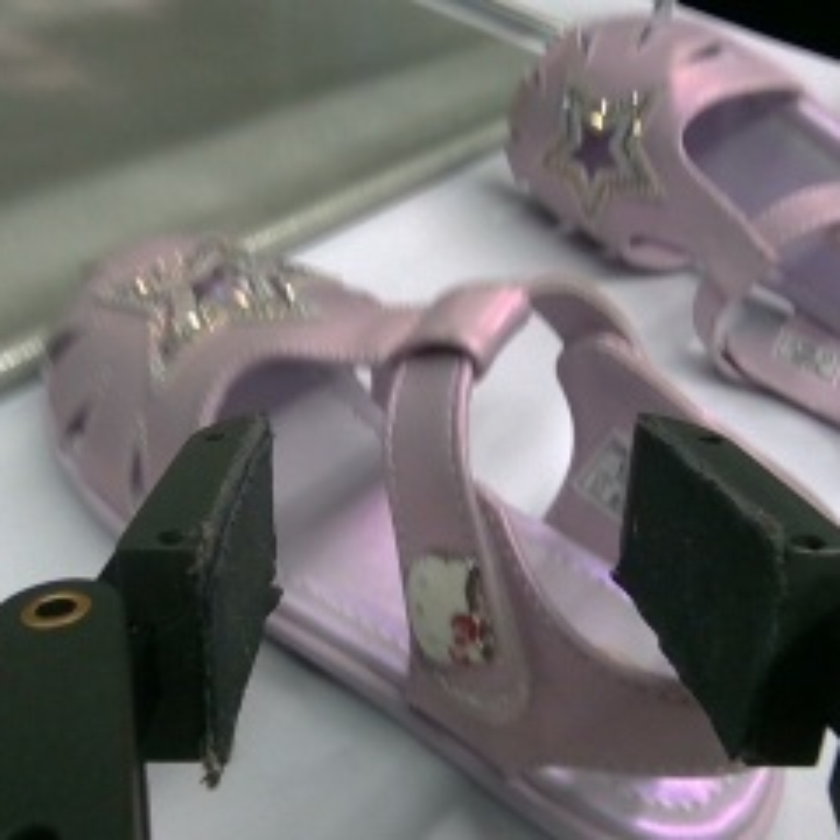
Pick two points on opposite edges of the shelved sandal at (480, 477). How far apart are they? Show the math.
Physical size ≈ 8.4 cm
Opposite edges: (341, 677), (604, 301)
Size in pixels = √((604 − 341)² + (677 − 301)²) = 459 px
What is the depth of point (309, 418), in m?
0.18
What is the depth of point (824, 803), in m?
0.14
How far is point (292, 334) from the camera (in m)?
0.13
